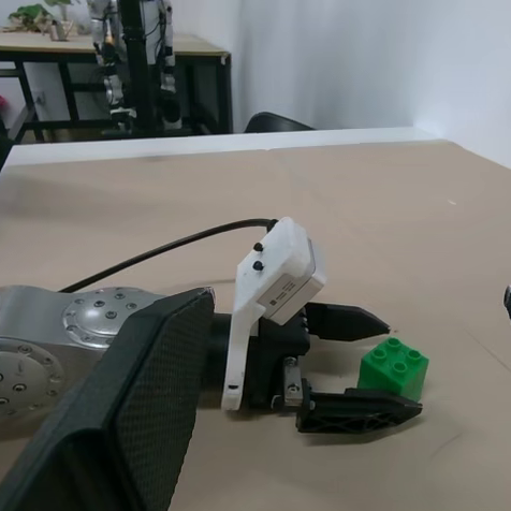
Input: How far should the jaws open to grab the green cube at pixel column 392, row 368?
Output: Approximately 4.0cm.
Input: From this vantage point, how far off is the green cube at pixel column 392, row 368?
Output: Roughly 24.5cm.
